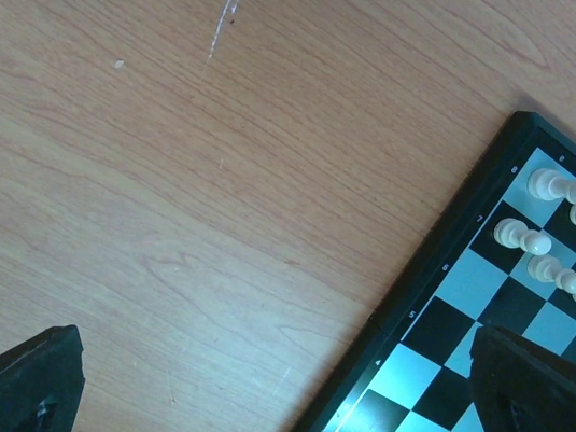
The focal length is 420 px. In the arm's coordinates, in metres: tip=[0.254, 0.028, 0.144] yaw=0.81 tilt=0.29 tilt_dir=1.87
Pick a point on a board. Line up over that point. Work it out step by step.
Board: at (396, 400)
Where the gripper would land: (240, 221)
Gap right in the image ~ 0.086 m
Gap up in the image ~ -0.107 m
Image right, in the arm's axes = (cos(yaw), sin(yaw)) = (cos(0.81), sin(0.81)) = (0.689, 0.724)
Image up, in the arm's axes = (-sin(yaw), cos(yaw)) = (-0.724, 0.689)
Move = gap right * image right + gap up * image up = 0.086 * (0.689, 0.724) + (-0.107) * (-0.724, 0.689) = (0.137, -0.011) m
New position = tip + move = (0.254, 0.028) + (0.137, -0.011) = (0.391, 0.017) m
Length of the move = sqrt(0.137**2 + (-0.011)**2) = 0.137 m
Lined up to begin with (within 0.02 m)? 0.137 >= 0.02, so no
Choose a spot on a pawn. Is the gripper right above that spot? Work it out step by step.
Pawn: at (510, 233)
Where the gripper would land: (240, 221)
Gap right in the image ~ 0.140 m
Gap up in the image ~ -0.006 m
Image right, in the arm's axes = (cos(yaw), sin(yaw)) = (cos(0.81), sin(0.81)) = (0.689, 0.724)
Image up, in the arm's axes = (-sin(yaw), cos(yaw)) = (-0.724, 0.689)
Move = gap right * image right + gap up * image up = 0.140 * (0.689, 0.724) + (-0.006) * (-0.724, 0.689) = (0.101, 0.097) m
New position = tip + move = (0.254, 0.028) + (0.101, 0.097) = (0.355, 0.125) m
Length of the move = sqrt(0.101**2 + 0.097**2) = 0.140 m
Lined up (within 0.02 m)? 0.140 >= 0.02, so no
